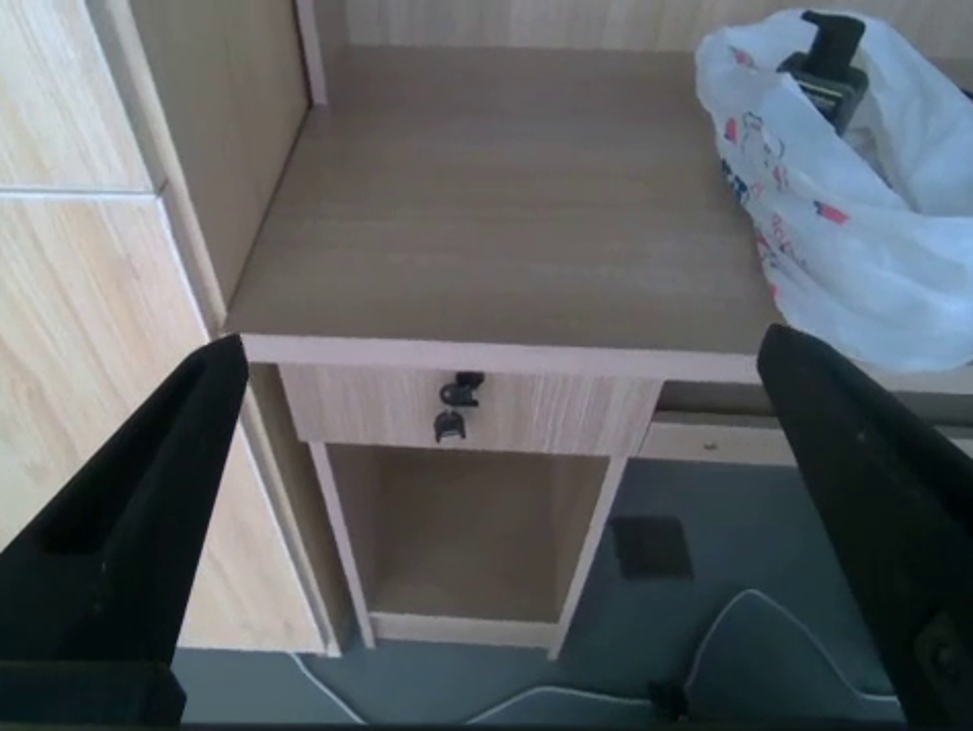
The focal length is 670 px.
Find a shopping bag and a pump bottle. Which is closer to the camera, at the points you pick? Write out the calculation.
Shopping bag: pixel (891, 206), depth: about 40.8 cm
Pump bottle: pixel (832, 66), depth: about 50.6 cm
Depths: 40.8 < 50.6
Answer: shopping bag
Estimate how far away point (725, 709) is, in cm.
100.1
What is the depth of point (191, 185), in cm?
41.4
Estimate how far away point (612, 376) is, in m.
0.50
